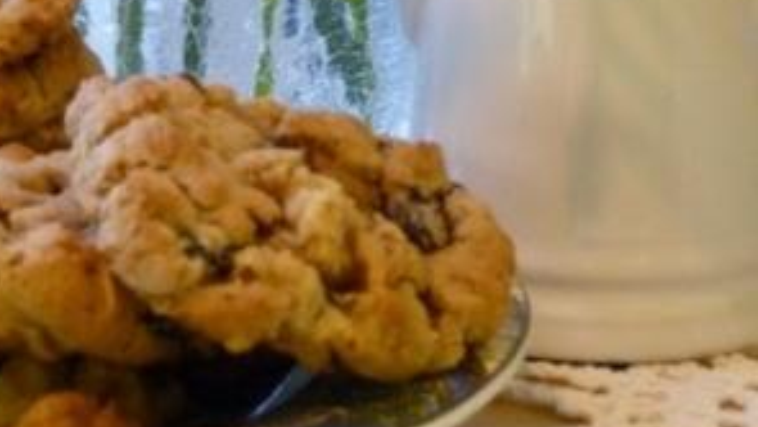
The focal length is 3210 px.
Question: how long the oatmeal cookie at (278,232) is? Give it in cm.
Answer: It's 8.6 cm long.

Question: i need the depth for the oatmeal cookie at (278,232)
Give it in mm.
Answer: Estimated at 590 mm.

